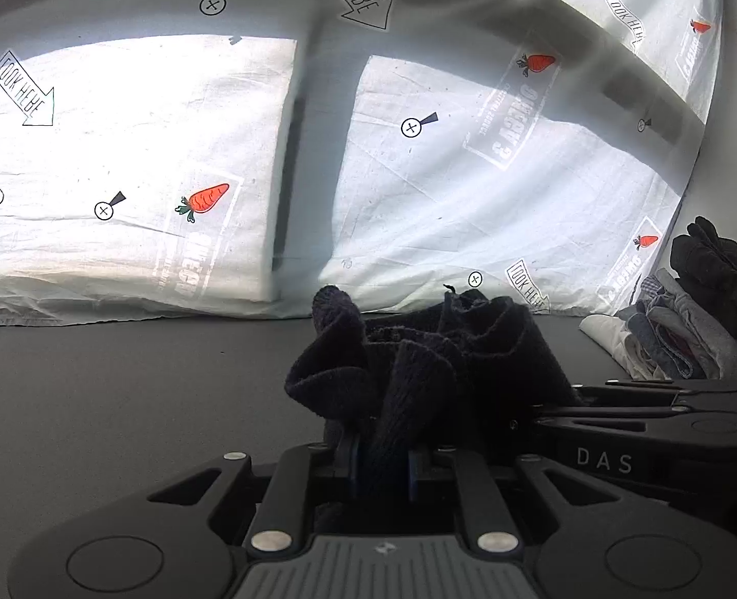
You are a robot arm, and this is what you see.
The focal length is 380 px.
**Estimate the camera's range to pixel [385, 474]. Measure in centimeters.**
Estimated at 11.2cm.

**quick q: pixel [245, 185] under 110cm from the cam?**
Yes.

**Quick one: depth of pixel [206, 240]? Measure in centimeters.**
It's 46.6cm away.

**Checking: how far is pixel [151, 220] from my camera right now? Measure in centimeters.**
It's about 43.3cm away.

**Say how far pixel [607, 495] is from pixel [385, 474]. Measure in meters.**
Estimated: 0.069m.

